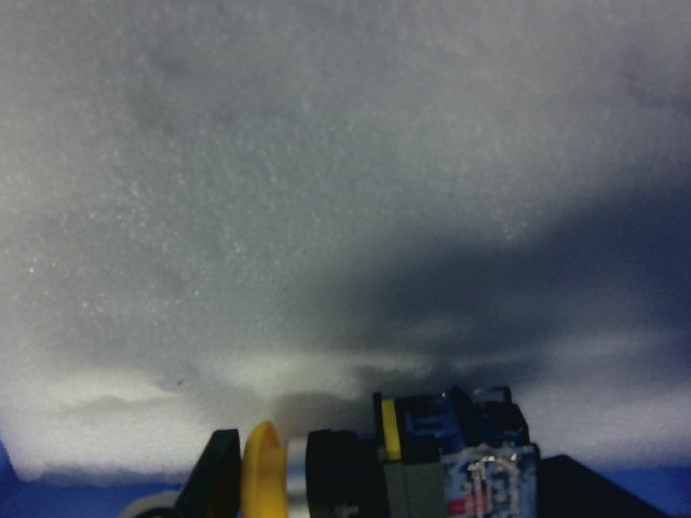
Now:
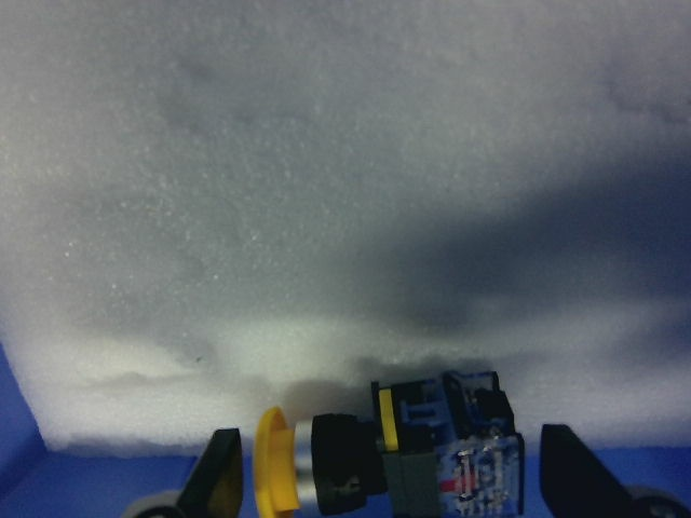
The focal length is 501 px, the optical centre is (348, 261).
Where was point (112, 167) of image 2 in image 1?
[78, 174]
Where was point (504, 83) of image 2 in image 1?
[513, 76]
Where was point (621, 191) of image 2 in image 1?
[641, 194]
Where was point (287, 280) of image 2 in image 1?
[275, 295]
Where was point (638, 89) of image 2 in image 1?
[661, 80]
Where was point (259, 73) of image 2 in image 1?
[239, 68]
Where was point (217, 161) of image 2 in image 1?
[195, 166]
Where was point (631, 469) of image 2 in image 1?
[648, 492]
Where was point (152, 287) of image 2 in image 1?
[127, 305]
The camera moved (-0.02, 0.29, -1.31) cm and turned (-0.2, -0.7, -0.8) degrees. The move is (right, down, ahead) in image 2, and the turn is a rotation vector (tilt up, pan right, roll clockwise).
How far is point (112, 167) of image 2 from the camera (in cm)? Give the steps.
Same point in image 1: (78, 174)
Lens distortion: small
Corrected for the turn = (78, 174) rotated by (0.2, 0.7, 0.8) degrees = (87, 169)
Disparity in x = 87 - 112 = -25 px
Pixels from centre = 87 - 348 = -261 px
Depth = (focal length * move right - pixels from centre * move ahead) / disparity = (501 * (-0.02) - (-261) * (-1.31)) / (-25) = (-10.02 - 341.91) / (-25) = -351.93 / (-25) = 14.1 cm
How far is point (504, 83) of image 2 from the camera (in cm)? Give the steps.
Same point in image 1: (513, 76)
Lens distortion: small
Corrected for the turn = (513, 76) rotated by (0.2, 0.7, 0.8) degrees = (523, 76)
Disparity in x = 523 - 504 = 19 px
Pixels from centre = 523 - 348 = 175 px
Depth = (focal length * move right - pixels from centre * move ahead) / disparity = (501 * (-0.02) - 175 * (-1.31)) / 19 = (-10.02 - (-229.25)) / 19 = 219.23 / 19 = 11.5 cm
